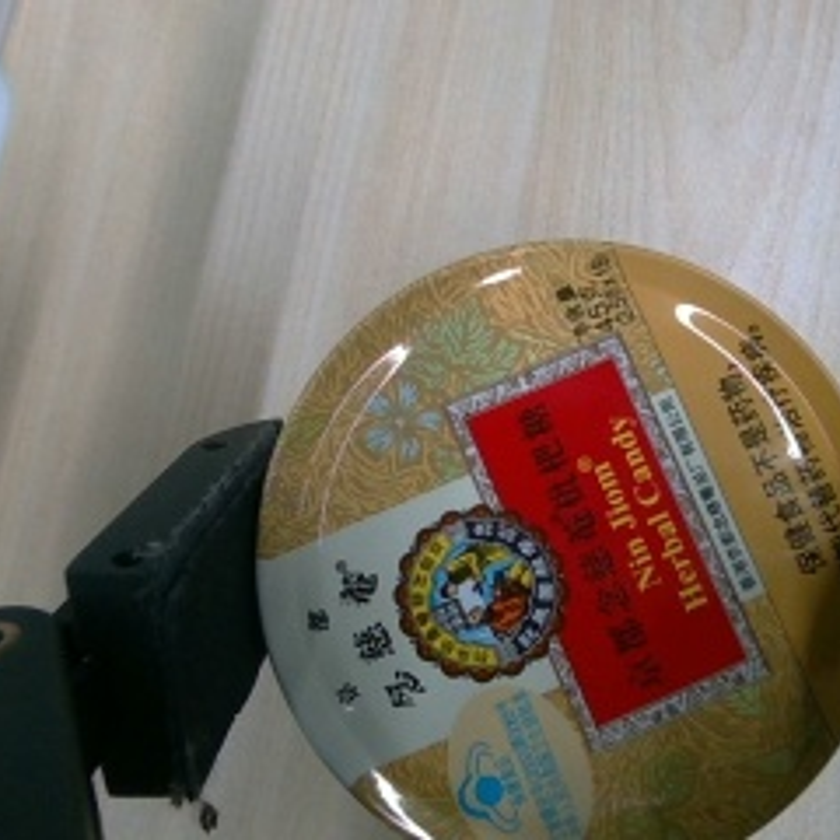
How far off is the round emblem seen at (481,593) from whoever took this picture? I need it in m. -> 0.078 m
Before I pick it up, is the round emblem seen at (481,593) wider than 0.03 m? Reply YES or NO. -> NO
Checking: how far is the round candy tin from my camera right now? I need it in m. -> 0.078 m
